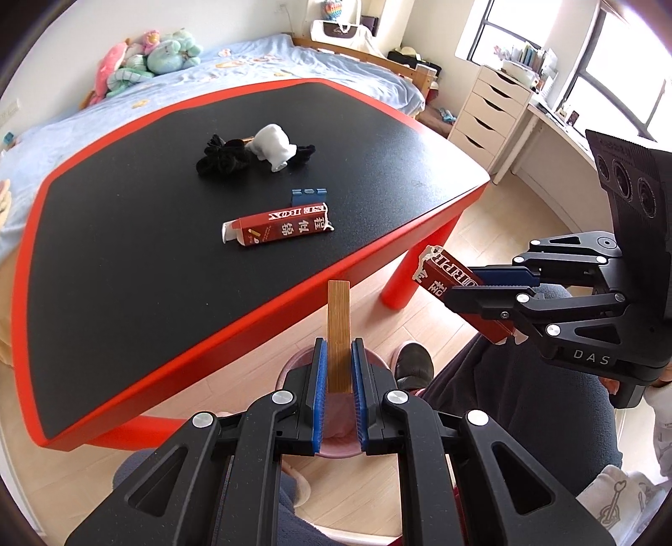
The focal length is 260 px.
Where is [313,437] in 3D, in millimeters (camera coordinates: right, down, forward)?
(-8, 46, 68)

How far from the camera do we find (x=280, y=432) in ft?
0.226

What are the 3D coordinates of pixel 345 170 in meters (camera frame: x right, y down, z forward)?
(0.007, -0.132, 0.279)

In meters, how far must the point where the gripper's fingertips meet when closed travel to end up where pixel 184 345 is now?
0.108

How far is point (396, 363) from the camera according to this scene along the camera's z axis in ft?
2.047

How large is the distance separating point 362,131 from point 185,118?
302mm

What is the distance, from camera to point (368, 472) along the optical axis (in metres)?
0.492

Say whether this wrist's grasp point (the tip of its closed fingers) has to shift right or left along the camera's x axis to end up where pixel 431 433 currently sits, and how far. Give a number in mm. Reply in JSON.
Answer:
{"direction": "right", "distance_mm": 26}

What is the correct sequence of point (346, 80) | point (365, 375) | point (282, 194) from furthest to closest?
point (346, 80)
point (282, 194)
point (365, 375)

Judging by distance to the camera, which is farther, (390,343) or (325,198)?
(390,343)

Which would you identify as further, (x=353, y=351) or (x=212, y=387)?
(x=212, y=387)

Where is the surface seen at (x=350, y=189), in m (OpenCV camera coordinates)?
(0.012, -0.101, 0.262)

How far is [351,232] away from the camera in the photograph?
22.8cm

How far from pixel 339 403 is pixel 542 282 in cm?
51.8

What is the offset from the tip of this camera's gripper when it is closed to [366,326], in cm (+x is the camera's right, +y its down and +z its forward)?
(7.3, 7.7, 56.4)

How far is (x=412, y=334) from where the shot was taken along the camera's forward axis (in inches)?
27.58

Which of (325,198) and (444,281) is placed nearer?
(444,281)

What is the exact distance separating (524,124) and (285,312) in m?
1.606

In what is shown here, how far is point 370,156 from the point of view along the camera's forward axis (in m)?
0.307

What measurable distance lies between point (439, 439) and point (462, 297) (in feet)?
0.312

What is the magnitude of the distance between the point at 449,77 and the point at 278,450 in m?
2.396

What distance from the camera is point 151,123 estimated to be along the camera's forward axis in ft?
0.993

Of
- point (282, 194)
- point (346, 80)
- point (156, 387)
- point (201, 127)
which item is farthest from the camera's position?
point (346, 80)

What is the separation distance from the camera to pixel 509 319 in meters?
0.115

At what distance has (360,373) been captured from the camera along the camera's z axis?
9.3 cm

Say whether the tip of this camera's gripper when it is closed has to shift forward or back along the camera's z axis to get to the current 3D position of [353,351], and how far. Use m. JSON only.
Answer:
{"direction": "back", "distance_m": 0.021}

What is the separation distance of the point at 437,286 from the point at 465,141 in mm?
1606
